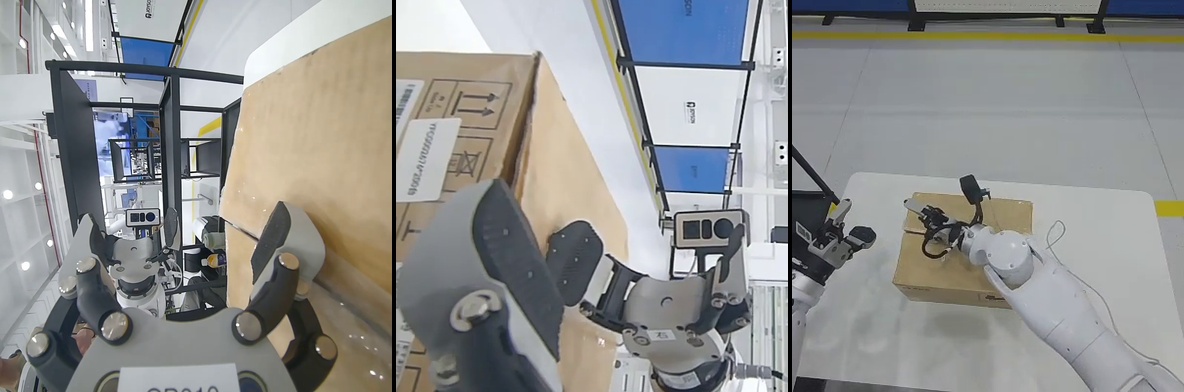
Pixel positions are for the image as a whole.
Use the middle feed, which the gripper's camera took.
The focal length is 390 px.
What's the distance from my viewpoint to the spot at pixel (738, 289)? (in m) 0.226 metres.
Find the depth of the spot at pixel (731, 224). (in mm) 325 millimetres.
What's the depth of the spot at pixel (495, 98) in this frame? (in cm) 24.7 centimetres.
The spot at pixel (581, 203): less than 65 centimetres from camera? Yes.
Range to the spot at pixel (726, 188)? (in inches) 200.0 inches.
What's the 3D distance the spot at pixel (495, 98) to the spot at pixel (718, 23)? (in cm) 288.2 centimetres.
